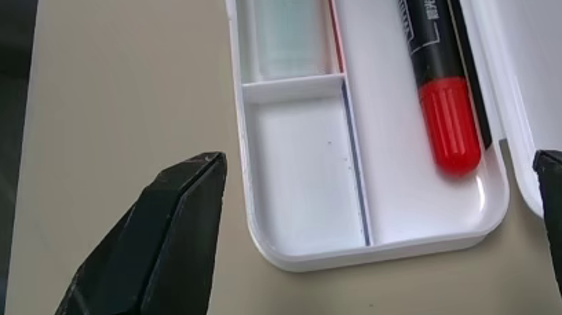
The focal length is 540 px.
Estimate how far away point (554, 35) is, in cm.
17.3
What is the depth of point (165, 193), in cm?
9.9
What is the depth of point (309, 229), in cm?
18.4
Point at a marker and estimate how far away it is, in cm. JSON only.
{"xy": [444, 87], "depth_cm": 19.2}
